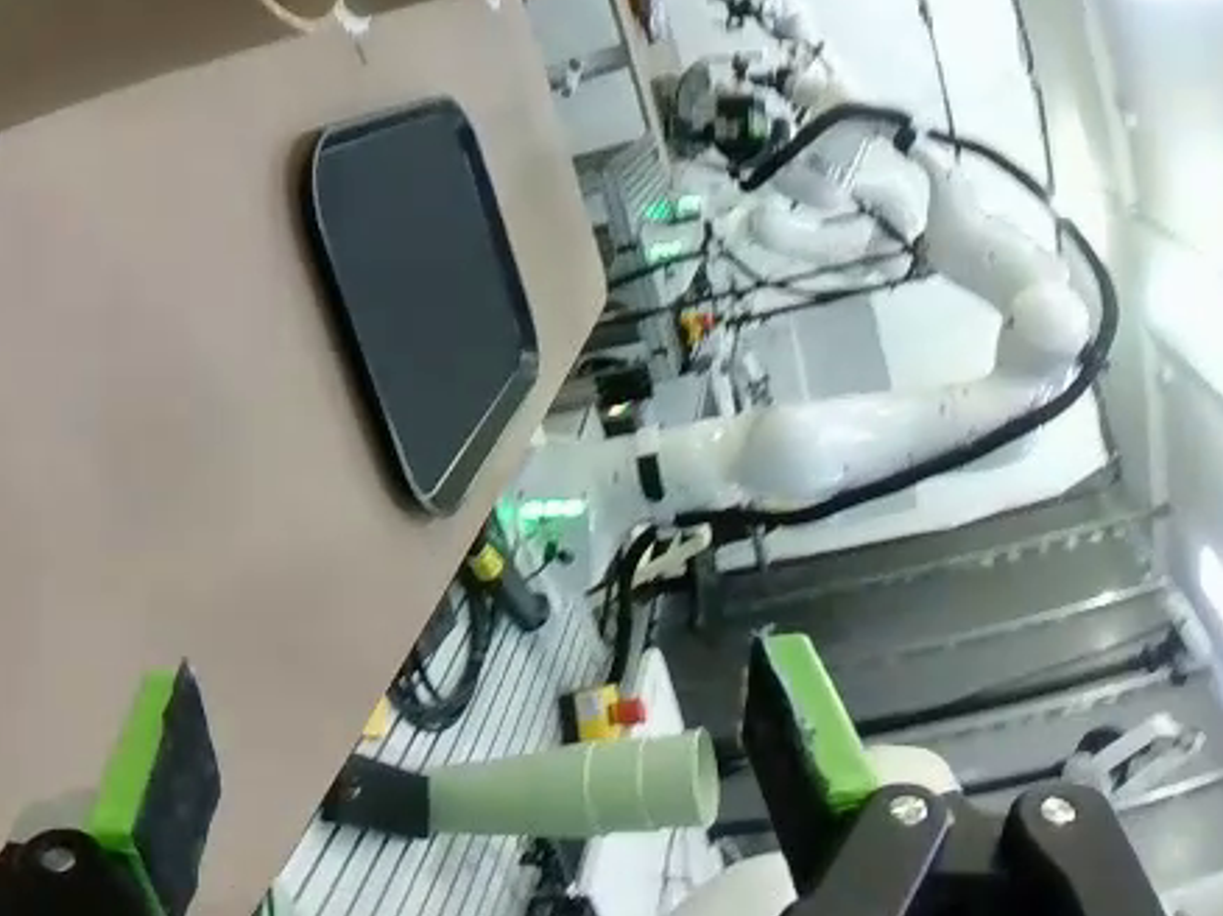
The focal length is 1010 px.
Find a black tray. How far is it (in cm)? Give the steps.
Position in the image: (400, 196)
Opposite edges: (372, 117), (479, 464)
Size in pixels = sqrt((479 - 372)**2 + (464 - 117)**2) = 363 px
Real size ~ 26.1 cm
Distance = focal length * real size / size in pixels = 1010 * 26.1 / 363 = 72.6 cm
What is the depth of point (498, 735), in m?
1.018
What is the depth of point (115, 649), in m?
0.355
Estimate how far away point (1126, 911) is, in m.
0.072
